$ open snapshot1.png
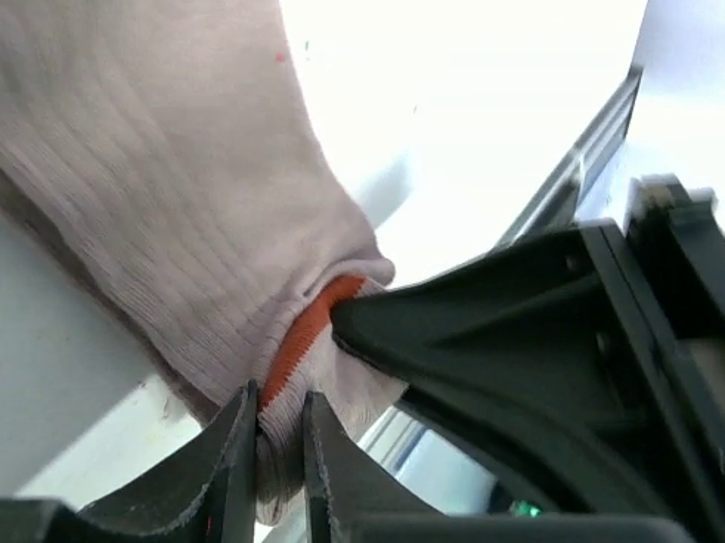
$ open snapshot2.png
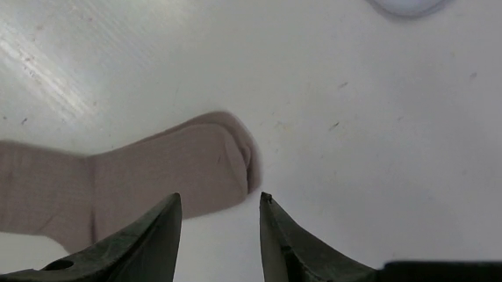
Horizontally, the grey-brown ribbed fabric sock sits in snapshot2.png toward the left.
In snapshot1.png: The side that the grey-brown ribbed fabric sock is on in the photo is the left.
